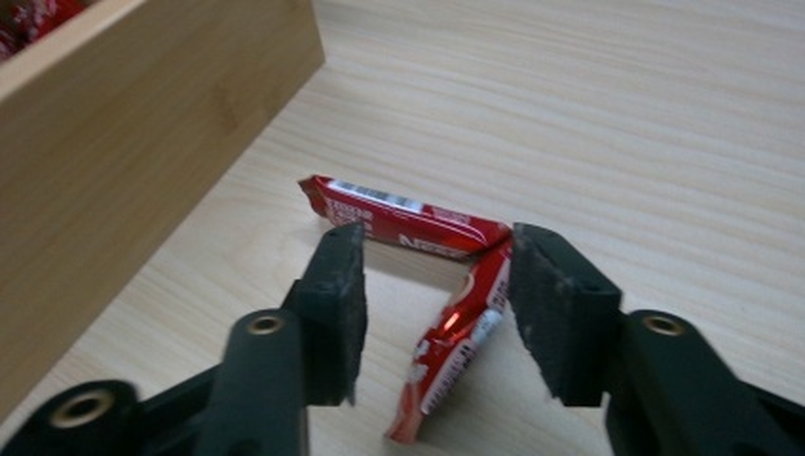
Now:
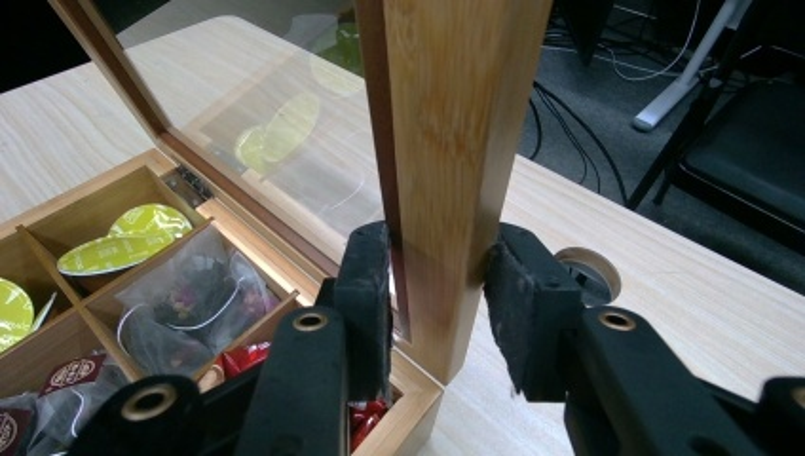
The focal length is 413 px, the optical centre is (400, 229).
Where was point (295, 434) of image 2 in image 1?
on the gripper
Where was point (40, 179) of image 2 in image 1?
out of view
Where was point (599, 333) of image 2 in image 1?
on the gripper
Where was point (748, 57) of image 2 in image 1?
out of view
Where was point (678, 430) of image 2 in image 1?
on the gripper
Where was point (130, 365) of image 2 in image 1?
out of view
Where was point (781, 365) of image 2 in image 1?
out of view
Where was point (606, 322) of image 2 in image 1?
on the gripper
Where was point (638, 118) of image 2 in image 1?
out of view
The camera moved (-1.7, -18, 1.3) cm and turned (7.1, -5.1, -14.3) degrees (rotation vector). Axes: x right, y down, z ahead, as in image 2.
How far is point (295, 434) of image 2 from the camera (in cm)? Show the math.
Match in image 1: it moves with the camera, so can't triangulate
Depth ≈ 4.7 cm
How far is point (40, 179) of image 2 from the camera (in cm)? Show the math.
Match in image 1: out of view, so can't triangulate
Depth ≈ 34.3 cm
